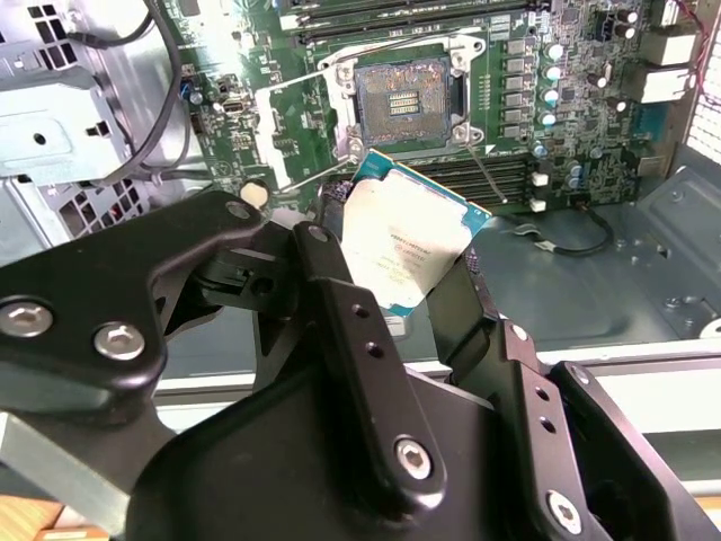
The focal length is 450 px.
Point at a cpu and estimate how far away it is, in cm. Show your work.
Position in the image: (404, 241)
Edges: (343, 209), (449, 267)
Apparent size = sqrt((449 - 343)^2 + (267 - 209)^2) = 121 px
Physical size: about 4.1 cm
Depth = focal length * physical size / apparent size = 450 * 4.1 / 121 = 15.2 cm
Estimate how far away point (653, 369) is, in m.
0.210
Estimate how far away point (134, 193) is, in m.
0.335
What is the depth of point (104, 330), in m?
0.066
